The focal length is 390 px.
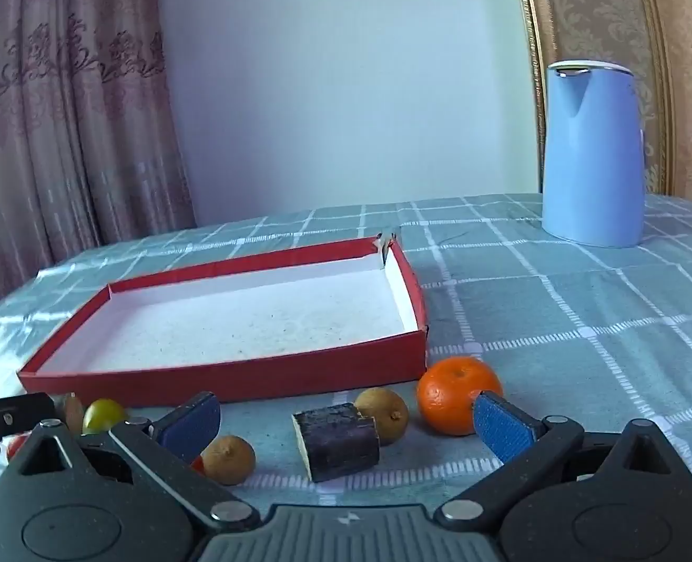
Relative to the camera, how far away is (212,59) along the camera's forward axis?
1.184m

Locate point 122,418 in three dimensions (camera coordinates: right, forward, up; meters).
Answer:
(-0.135, 0.199, -0.081)

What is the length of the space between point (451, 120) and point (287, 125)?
52.4cm

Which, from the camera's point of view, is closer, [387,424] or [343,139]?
[387,424]

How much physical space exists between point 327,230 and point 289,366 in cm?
38.5

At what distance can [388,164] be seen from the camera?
3.854 ft

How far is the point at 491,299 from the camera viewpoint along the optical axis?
1.060ft

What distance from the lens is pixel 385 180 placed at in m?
1.196

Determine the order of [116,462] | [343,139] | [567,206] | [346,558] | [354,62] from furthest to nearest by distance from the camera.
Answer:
1. [343,139]
2. [354,62]
3. [567,206]
4. [116,462]
5. [346,558]

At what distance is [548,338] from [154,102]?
1.507 meters

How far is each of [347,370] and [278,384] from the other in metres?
0.043

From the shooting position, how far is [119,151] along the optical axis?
3.767 ft

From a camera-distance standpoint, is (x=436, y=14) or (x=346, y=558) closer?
(x=346, y=558)

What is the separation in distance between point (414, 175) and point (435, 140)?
127mm

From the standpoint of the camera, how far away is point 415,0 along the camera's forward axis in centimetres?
93.0

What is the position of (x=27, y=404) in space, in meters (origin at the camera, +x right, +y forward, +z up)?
(-0.159, 0.141, -0.058)

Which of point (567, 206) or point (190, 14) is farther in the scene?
point (190, 14)

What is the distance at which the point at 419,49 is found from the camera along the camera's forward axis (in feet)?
3.264

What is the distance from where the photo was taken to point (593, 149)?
386mm

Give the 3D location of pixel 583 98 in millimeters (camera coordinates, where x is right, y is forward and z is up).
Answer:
(280, 368, 222)

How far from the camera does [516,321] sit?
0.285 m

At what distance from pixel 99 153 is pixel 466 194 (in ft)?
3.716

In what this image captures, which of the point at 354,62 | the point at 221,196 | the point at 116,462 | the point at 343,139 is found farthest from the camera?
the point at 221,196
